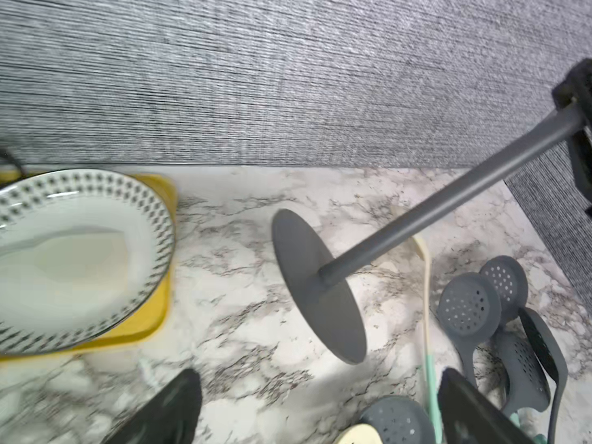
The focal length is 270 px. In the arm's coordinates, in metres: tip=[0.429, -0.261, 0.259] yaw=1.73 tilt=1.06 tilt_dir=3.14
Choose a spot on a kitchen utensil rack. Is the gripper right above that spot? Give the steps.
Kitchen utensil rack: at (442, 206)
Going straight down, the gripper lands at: (250, 403)
Gap right in the picture: about 0.109 m
Gap up in the picture: about 0.114 m
Picture right, in the arm's axes = (cos(yaw), sin(yaw)) = (cos(1.73), sin(1.73)) = (-0.159, 0.987)
Picture up, in the arm's axes = (-sin(yaw), cos(yaw)) = (-0.987, -0.159)
Move = gap right * picture right + gap up * picture up = 0.109 * (-0.159, 0.987) + 0.114 * (-0.987, -0.159) = (-0.130, 0.089) m
Target = tip + move = (0.429, -0.261) + (-0.130, 0.089) = (0.299, -0.172) m
Distance to move = sqrt((-0.130)^2 + 0.089^2) = 0.158 m
Lined up (within 0.02 m)? 0.158 >= 0.02, so no
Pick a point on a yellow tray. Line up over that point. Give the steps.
Yellow tray: at (149, 318)
Going straight down, the gripper lands at: (250, 403)
Gap right in the picture: about -0.122 m
Gap up in the picture: about 0.076 m
Picture right, in the arm's axes = (cos(yaw), sin(yaw)) = (cos(1.73), sin(1.73)) = (-0.159, 0.987)
Picture up, in the arm's axes = (-sin(yaw), cos(yaw)) = (-0.987, -0.159)
Move = gap right * picture right + gap up * picture up = -0.122 * (-0.159, 0.987) + 0.076 * (-0.987, -0.159) = (-0.056, -0.132) m
Target = tip + move = (0.429, -0.261) + (-0.056, -0.132) = (0.373, -0.393) m
Distance to move = sqrt((-0.056)^2 + (-0.132)^2) = 0.143 m
Lined up before the move (within 0.02 m)? 0.143 >= 0.02, so no
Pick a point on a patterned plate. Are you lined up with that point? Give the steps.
Patterned plate: at (47, 313)
Going straight down, the gripper lands at: (250, 403)
Gap right in the picture: about -0.214 m
Gap up in the picture: about 0.072 m
Picture right, in the arm's axes = (cos(yaw), sin(yaw)) = (cos(1.73), sin(1.73)) = (-0.159, 0.987)
Picture up, in the arm's axes = (-sin(yaw), cos(yaw)) = (-0.987, -0.159)
Move = gap right * picture right + gap up * picture up = -0.214 * (-0.159, 0.987) + 0.072 * (-0.987, -0.159) = (-0.037, -0.223) m
Target = tip + move = (0.429, -0.261) + (-0.037, -0.223) = (0.392, -0.484) m
Distance to move = sqrt((-0.037)^2 + (-0.223)^2) = 0.226 m
Lined up (within 0.02 m)? 0.226 >= 0.02, so no
